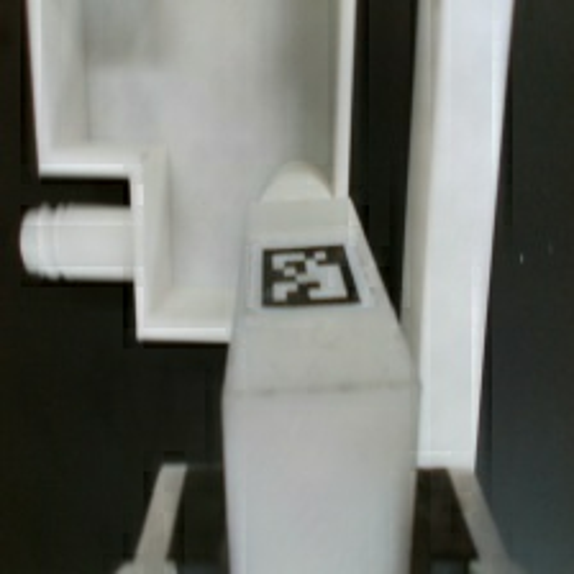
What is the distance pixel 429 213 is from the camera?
0.13 m

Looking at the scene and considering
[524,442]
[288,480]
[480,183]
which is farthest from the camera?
[524,442]

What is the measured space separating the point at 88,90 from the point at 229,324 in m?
0.08

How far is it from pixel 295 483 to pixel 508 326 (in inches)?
5.23

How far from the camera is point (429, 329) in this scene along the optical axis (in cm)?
13.5

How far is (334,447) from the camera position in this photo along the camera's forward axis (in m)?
0.06

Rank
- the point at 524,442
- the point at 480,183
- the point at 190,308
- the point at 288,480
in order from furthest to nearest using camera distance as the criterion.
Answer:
the point at 524,442 → the point at 190,308 → the point at 480,183 → the point at 288,480

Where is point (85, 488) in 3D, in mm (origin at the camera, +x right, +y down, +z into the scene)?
(-92, 52, 183)

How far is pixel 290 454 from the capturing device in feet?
0.20

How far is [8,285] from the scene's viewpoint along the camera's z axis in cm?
17.0

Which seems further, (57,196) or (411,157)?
(57,196)

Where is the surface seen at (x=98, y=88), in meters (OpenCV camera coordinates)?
(-0.074, -0.042, 0.155)

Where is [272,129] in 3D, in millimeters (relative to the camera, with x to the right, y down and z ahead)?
(-7, -33, 155)

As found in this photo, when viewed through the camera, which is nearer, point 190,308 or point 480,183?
point 480,183

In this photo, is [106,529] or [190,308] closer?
[190,308]

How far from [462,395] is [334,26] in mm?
86

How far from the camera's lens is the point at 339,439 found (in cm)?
6.2

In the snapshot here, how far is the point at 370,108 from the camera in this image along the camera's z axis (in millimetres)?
154

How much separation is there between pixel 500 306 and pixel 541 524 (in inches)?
2.37

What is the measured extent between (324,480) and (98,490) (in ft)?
0.51

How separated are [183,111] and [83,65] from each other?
0.124ft

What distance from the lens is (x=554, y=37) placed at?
0.15 meters

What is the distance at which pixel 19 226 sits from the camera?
0.17m
